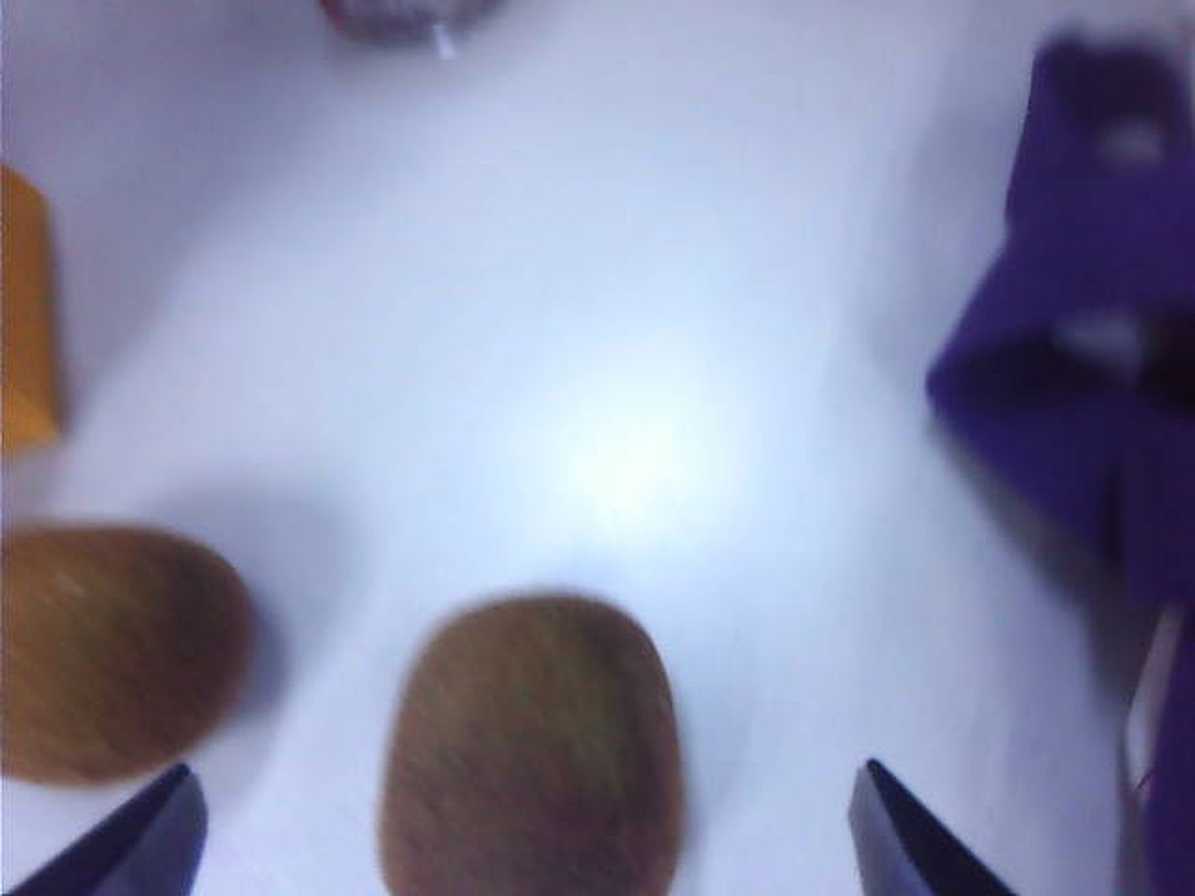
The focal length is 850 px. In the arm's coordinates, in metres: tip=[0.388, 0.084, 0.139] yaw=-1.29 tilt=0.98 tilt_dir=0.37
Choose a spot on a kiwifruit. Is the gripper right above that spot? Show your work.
Kiwifruit: at (533, 779)
Spot straight below the gripper: (606, 795)
Error right in the image: about -0.013 m
Error up in the image: about 0.003 m
Image right, in the arm's axes = (cos(yaw), sin(yaw)) = (cos(-1.29), sin(-1.29)) = (0.277, -0.961)
Image up, in the arm's axes = (-sin(yaw), cos(yaw)) = (0.961, 0.277)
Move = error right * image right + error up * image up = -0.013 * (0.277, -0.961) + 0.003 * (0.961, 0.277) = (-0.001, 0.013) m
Target = tip + move = (0.388, 0.084) + (-0.001, 0.013) = (0.387, 0.097) m
Length of the move = sqrt((-0.001)^2 + 0.013^2) = 0.013 m
Lined up (within 0.02 m)? 0.013 < 0.02, so yes
